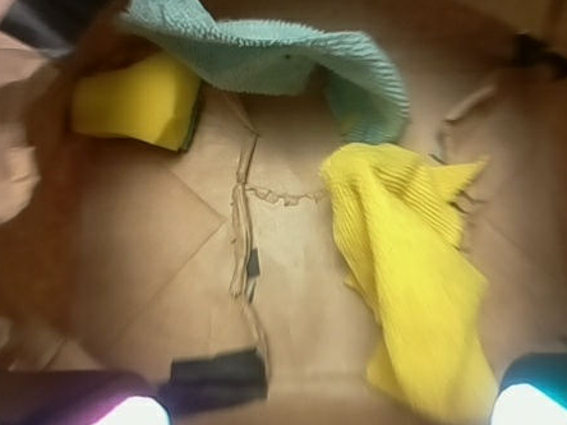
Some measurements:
I need the actual distance from the yellow sponge block at (139, 100) to the point at (408, 264), not the on-screen one.
Answer:
Approx. 5.3 inches
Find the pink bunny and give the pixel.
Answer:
Pink bunny not visible
